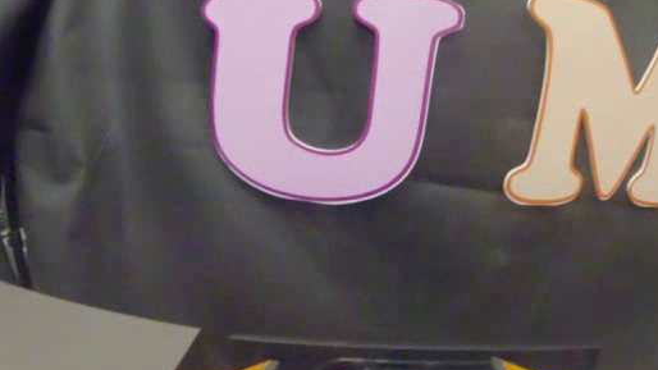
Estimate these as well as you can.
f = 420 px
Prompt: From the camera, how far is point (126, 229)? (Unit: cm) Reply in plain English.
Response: Approximately 50.9 cm.

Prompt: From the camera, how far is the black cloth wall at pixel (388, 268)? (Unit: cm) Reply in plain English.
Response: Approximately 50.6 cm.

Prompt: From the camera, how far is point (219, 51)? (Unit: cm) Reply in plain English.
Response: Approximately 44.8 cm.

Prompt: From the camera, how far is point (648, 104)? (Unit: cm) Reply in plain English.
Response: Approximately 42.3 cm.

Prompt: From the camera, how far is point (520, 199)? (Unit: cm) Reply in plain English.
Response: Approximately 47.1 cm.

